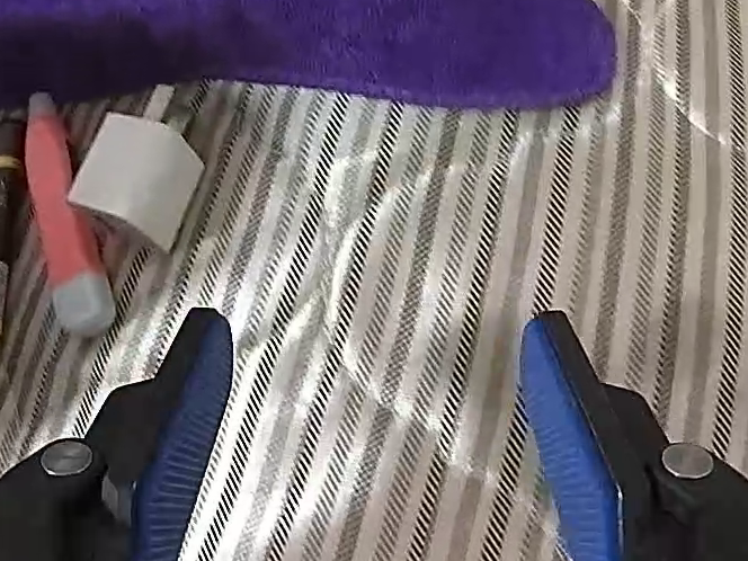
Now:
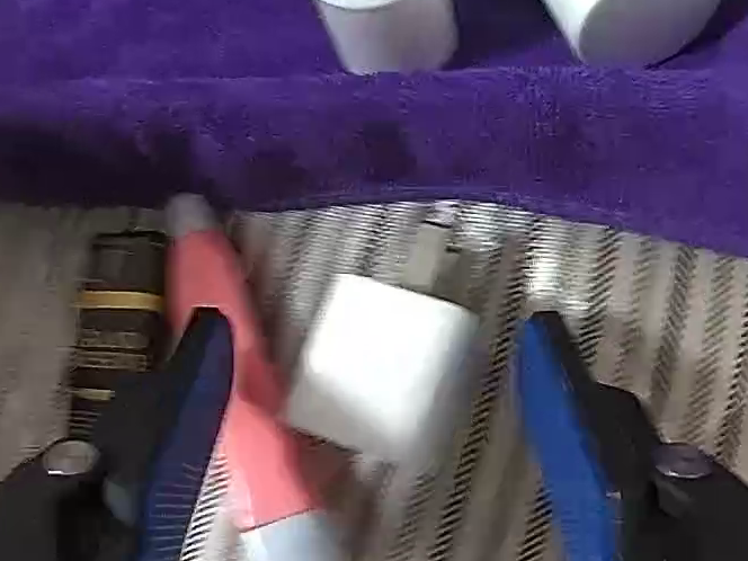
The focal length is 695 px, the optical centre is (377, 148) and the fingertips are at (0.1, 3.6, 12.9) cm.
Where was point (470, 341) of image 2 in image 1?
[177, 151]
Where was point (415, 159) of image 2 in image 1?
[160, 49]
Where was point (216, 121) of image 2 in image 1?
[46, 38]
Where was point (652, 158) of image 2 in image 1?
[299, 32]
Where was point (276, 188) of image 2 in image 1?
[89, 81]
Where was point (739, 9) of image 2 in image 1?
out of view
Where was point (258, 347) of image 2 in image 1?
[66, 176]
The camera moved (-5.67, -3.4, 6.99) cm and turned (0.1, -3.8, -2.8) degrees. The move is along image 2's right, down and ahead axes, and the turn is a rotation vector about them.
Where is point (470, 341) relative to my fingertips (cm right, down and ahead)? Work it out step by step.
In image 1: (177, 151)
Lens distortion: small
Without the rotation = (177, 151) rotated by (-0.1, 3.8, 2.8) degrees = (226, 144)
Parallax in x = 226 - 470 = -244 px
Pixels from centre = 226 - 377 = -151 px
Depth = (focal length * move right - pixels from centre * move ahead) / parallax = (695 * (-5.67) - (-151) * 6.99) / (-244) = (-3940.65 - (-1055.49)) / (-244) = -2885.16 / (-244) = 11.8 cm
Right of the camera = (x - centre x) * depth / focal length = (470 - 377) * 11.8 / 695 = 1.6 cm
Down from the camera = (y - centre y) * depth / focal length = (341 - 148) * 11.8 / 695 = 3.3 cm
From the fingertips = (right, down, depth) - fingertips = (1.6, 3.3, 11.8) - (0.1, 3.6, 12.9) = (1.5, -0.3, -1.1) cm
If I closed now, would that point be between the fingertips? yes
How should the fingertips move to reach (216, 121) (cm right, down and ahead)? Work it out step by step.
In image 1: (46, 38)
Lens distortion: too large to triangulate
Depth by eye ≈ 13.0 cm
Right of the camera = (x - centre x) * depth / focal length = (216 - 377) * 13.0 / 695 = -3.0 cm
Down from the camera = (y - centre y) * depth / focal length = (121 - 148) * 13.0 / 695 = -0.5 cm
From the fingertips = (right, down, depth) - fingertips = (-3.0, -0.5, 13.0) - (0.1, 3.6, 12.9) = (-3.1, -4.1, 0.1) cm
If I closed now, would that point be between the fingertips? no
